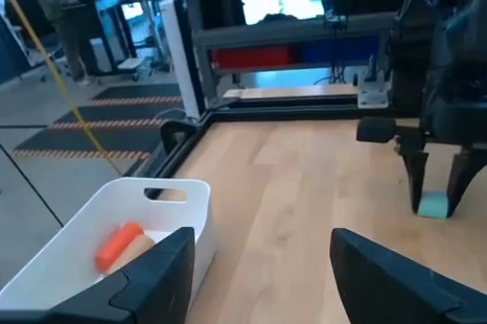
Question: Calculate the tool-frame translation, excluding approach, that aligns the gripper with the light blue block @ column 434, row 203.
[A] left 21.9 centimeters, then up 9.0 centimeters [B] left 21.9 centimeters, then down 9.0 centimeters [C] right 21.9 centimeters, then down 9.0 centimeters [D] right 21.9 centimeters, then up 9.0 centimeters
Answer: [C]

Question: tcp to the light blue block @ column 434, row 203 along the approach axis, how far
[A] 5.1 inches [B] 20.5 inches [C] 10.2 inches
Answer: [C]

